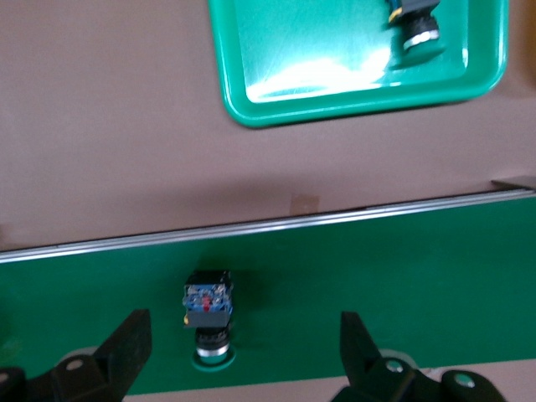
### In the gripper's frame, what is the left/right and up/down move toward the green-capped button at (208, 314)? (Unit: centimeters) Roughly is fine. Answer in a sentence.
Move 4cm left and 4cm down.

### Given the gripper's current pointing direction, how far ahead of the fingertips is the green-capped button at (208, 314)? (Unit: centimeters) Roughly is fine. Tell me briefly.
Something like 9cm.

